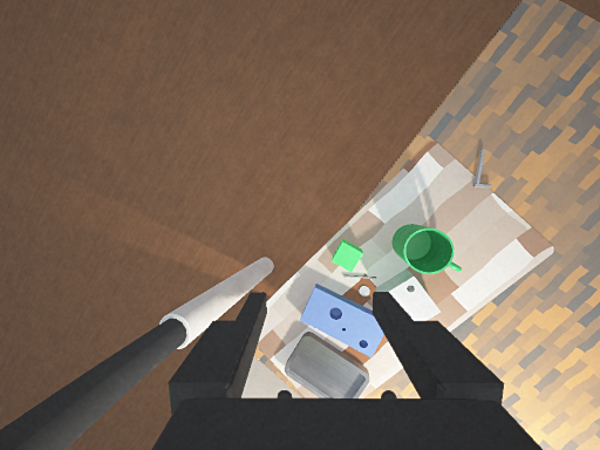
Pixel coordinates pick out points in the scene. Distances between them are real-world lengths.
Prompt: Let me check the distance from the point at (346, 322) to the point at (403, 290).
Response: 13 cm

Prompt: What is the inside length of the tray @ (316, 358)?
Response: 15 cm

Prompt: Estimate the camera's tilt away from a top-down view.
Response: 12 deg

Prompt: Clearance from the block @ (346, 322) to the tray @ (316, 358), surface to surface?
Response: 3 cm

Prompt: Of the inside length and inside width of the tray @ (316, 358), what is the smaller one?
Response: 9 cm

